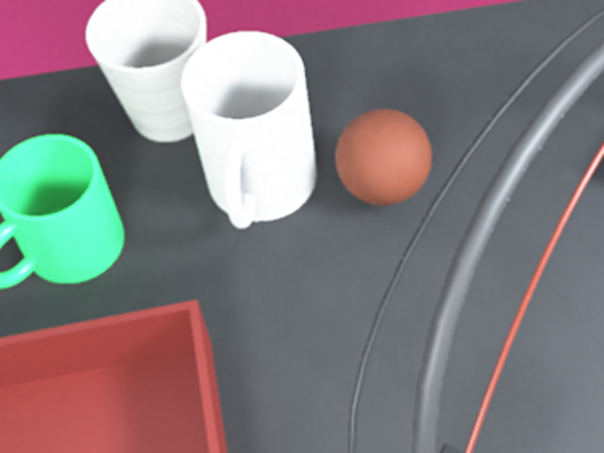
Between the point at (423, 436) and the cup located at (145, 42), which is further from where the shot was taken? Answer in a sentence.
Of the cup located at (145, 42) and the point at (423, 436), the one with the larger depth is the cup located at (145, 42).
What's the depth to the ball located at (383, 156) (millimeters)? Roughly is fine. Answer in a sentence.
The range from the camera to the ball located at (383, 156) is 793 millimetres.
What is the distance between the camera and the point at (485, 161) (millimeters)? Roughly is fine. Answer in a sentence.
Along the camera's viewing axis, the point at (485, 161) is 860 millimetres out.
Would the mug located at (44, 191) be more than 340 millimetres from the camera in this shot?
yes
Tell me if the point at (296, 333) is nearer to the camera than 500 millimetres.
no
